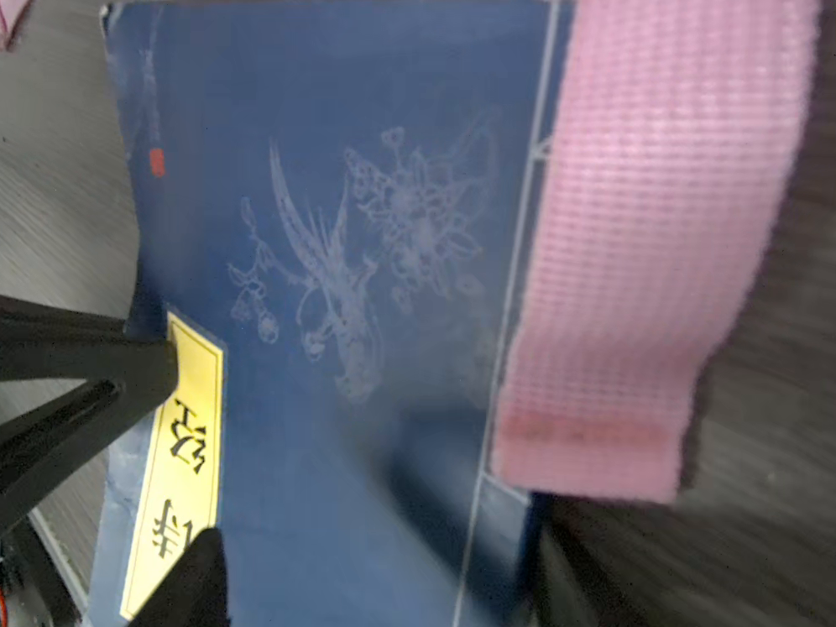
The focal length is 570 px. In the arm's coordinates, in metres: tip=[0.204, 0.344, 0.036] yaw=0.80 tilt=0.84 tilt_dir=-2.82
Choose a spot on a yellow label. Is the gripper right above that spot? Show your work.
Yellow label: pixel (186, 445)
Where the gripper would land: (429, 519)
Offset right in the image ≈ -0.085 m
Offset up in the image ≈ -0.014 m (measured parallel to the ground, though from here the point appears above the landing spot)
Image right, in the arm's axes = (cos(yaw), sin(yaw)) = (cos(0.80), sin(0.80)) = (0.697, 0.717)
Image up, in the arm's axes = (-sin(yaw), cos(yaw)) = (-0.717, 0.697)
Move = offset right · image right + offset up · image up = -0.085 · (0.697, 0.717) + (-0.014) · (-0.717, 0.697) = (-0.049, -0.071) m
New position = tip + move = (0.204, 0.344) + (-0.049, -0.071) = (0.155, 0.273) m
Length of the move = √((-0.049)² + (-0.071)²) = 0.086 m
Lined up (within 0.02 m)? 0.086 ≥ 0.02, so no
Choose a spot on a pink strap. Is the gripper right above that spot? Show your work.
Pink strap: pixel (684, 91)
Where the gripper would land: (429, 519)
Offset right in the image ≈ 0.041 m
Offset up in the image ≈ 0.069 m
Image right, in the arm's axes = (cos(yaw), sin(yaw)) = (cos(0.80), sin(0.80)) = (0.697, 0.717)
Image up, in the arm's axes = (-sin(yaw), cos(yaw)) = (-0.717, 0.697)
Move = offset right · image right + offset up · image up = 0.041 · (0.697, 0.717) + 0.069 · (-0.717, 0.697) = (-0.021, 0.077) m
New position = tip + move = (0.204, 0.344) + (-0.021, 0.077) = (0.183, 0.421) m
Length of the move = √((-0.021)² + 0.077²) = 0.080 m
Lined up (within 0.02 m)? 0.080 ≥ 0.02, so no
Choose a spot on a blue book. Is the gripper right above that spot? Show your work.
Blue book: pixel (337, 130)
Where the gripper would land: (429, 519)
Offset right in the image ≈ -0.022 m
Offset up in the image ≈ 0.066 m
Image right, in the arm's axes = (cos(yaw), sin(yaw)) = (cos(0.80), sin(0.80)) = (0.697, 0.717)
Image up, in the arm's axes = (-sin(yaw), cos(yaw)) = (-0.717, 0.697)
Move = offset right · image right + offset up · image up = -0.022 · (0.697, 0.717) + 0.066 · (-0.717, 0.697) = (-0.063, 0.030) m
New position = tip + move = (0.204, 0.344) + (-0.063, 0.030) = (0.141, 0.374) m
Length of the move = √((-0.063)² + 0.030²) = 0.070 m
Lined up (within 0.02 m)? 0.070 ≥ 0.02, so no
